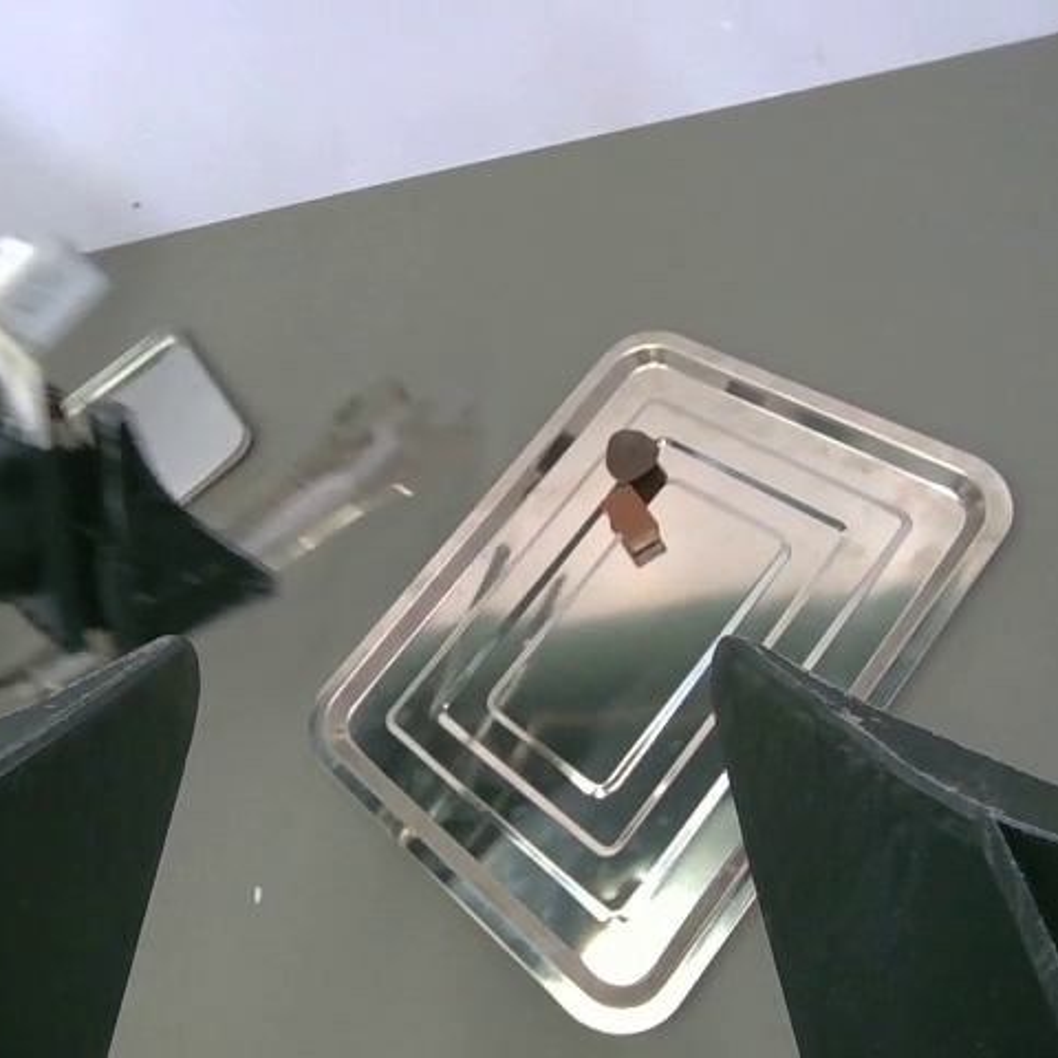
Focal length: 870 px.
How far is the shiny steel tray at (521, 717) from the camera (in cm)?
48.8
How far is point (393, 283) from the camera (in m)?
0.69
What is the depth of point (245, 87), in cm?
69.3
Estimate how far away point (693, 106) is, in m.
0.67
